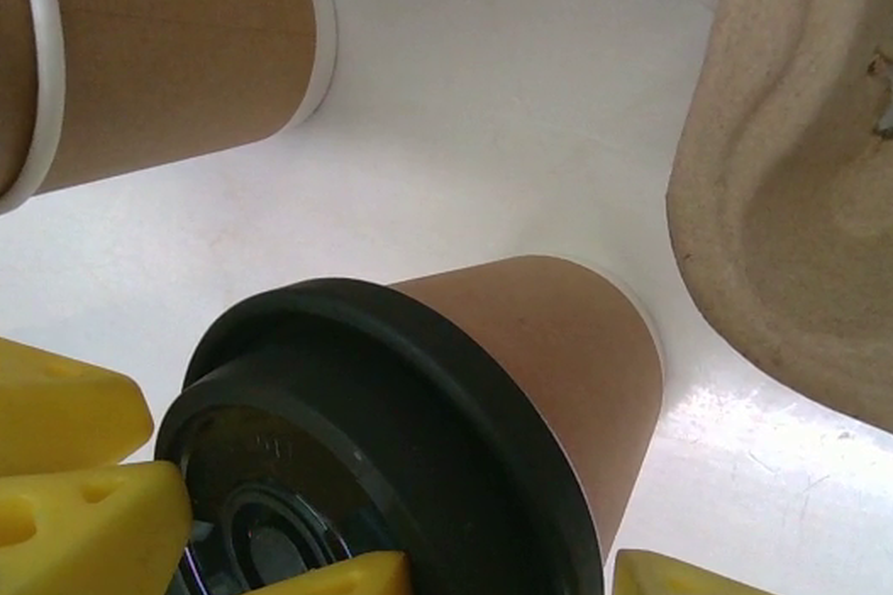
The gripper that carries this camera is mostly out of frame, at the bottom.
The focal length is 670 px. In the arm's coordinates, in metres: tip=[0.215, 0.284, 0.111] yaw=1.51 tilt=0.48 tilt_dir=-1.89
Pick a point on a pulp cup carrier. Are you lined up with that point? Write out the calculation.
Pulp cup carrier: pixel (880, 194)
Going straight down, the gripper lands at: (512, 584)
Gap right in the picture ≈ 0.039 m
Gap up in the picture ≈ 0.048 m
Picture right, in the arm's axes = (cos(yaw), sin(yaw)) = (cos(1.51), sin(1.51)) = (0.061, 0.998)
Picture up, in the arm's axes = (-sin(yaw), cos(yaw)) = (-0.998, 0.061)
Move = gap right × picture right + gap up × picture up = 0.039 × (0.061, 0.998) + 0.048 × (-0.998, 0.061) = (-0.046, 0.042) m
New position = tip + move = (0.215, 0.284) + (-0.046, 0.042) = (0.169, 0.326) m
Distance to move = √((-0.046)² + 0.042²) = 0.062 m
Lined up (within 0.02 m)? 0.062 ≥ 0.02, so no
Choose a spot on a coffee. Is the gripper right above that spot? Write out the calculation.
Coffee: pixel (541, 363)
Going straight down, the gripper lands at: (512, 584)
Gap right in the picture ≈ -0.008 m (as if seen from straight overhead; perspective puts the point's pixel right of the landing spot)
Gap up in the picture ≈ 0.023 m
Picture right, in the arm's axes = (cos(yaw), sin(yaw)) = (cos(1.51), sin(1.51)) = (0.061, 0.998)
Picture up, in the arm's axes = (-sin(yaw), cos(yaw)) = (-0.998, 0.061)
Move = gap right × picture right + gap up × picture up = -0.008 × (0.061, 0.998) + 0.023 × (-0.998, 0.061) = (-0.023, -0.007) m
New position = tip + move = (0.215, 0.284) + (-0.023, -0.007) = (0.192, 0.277) m
Distance to move = √((-0.023)² + (-0.007)²) = 0.024 m
Lined up (within 0.02 m)? 0.024 ≥ 0.02, so no
